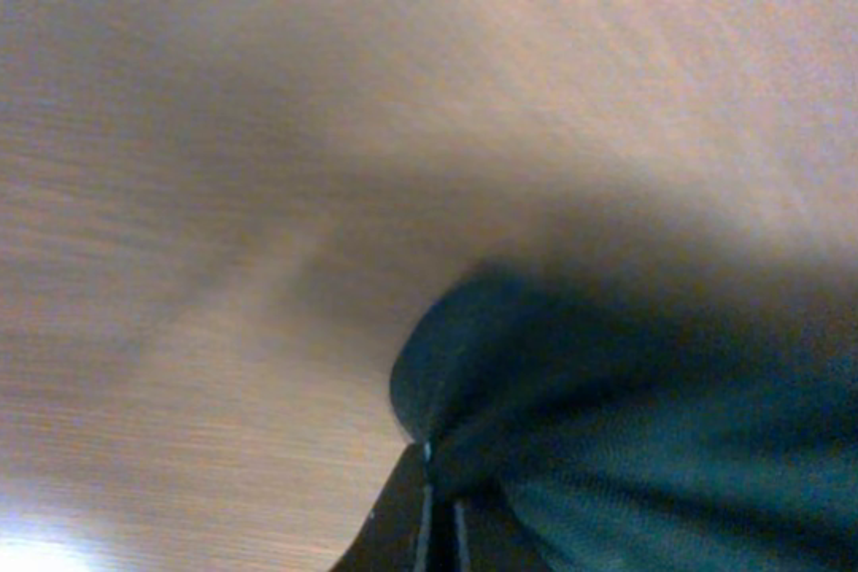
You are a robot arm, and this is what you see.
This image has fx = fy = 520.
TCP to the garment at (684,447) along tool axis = 0.053 metres.
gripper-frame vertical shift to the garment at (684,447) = Down 0.041 metres.
